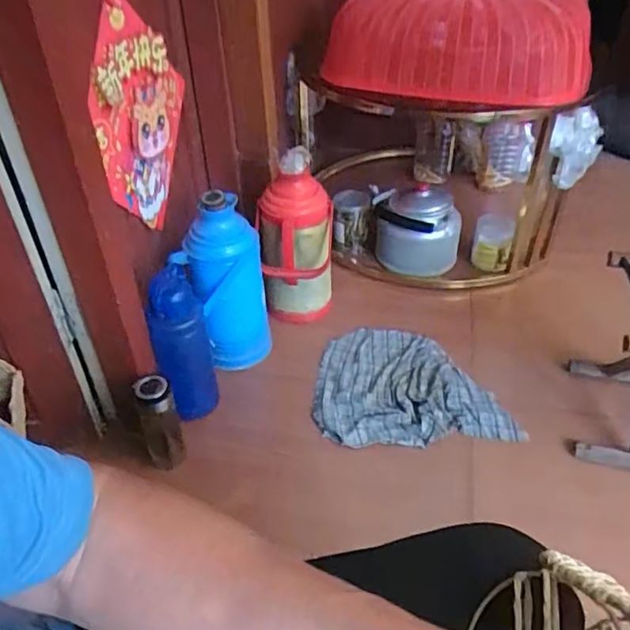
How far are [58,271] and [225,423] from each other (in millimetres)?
441

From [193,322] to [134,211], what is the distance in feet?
0.740

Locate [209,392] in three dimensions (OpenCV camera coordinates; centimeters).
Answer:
(-20.6, 15.2, 114.5)

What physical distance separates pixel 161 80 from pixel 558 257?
1.057m

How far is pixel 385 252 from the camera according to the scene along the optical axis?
1449 millimetres

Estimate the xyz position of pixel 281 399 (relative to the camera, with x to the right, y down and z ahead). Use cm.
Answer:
(-6.9, 17.4, 120.9)

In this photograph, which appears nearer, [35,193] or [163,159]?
[35,193]

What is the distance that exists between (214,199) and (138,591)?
2.585 feet

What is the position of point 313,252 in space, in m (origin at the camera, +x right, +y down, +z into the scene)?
(-0.004, -0.133, 1.241)

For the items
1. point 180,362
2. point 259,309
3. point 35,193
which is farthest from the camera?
point 259,309

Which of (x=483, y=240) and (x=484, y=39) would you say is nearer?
(x=484, y=39)

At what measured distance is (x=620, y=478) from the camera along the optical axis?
1.034 meters

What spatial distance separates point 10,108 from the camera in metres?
0.726

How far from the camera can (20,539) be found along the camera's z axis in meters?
0.314

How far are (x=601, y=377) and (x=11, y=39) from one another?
1150 millimetres

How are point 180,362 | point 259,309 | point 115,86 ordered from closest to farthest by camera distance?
point 115,86 < point 180,362 < point 259,309

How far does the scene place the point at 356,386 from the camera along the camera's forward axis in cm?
120.3

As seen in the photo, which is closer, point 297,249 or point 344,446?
point 344,446

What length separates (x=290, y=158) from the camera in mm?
1164

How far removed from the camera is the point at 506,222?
1501 mm

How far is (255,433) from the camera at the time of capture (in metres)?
1.137

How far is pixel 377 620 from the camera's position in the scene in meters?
0.292

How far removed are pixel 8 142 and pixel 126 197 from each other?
263mm
